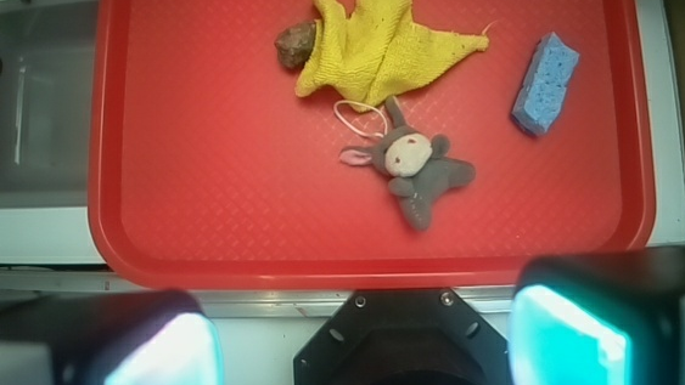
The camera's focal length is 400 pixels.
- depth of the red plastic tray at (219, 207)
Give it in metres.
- 0.30m
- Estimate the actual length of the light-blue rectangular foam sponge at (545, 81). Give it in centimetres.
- 7cm
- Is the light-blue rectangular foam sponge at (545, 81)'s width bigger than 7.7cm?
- no
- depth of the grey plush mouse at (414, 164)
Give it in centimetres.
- 26cm
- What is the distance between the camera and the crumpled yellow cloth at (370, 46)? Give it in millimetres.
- 277mm
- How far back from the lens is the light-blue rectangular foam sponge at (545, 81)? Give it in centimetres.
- 29cm
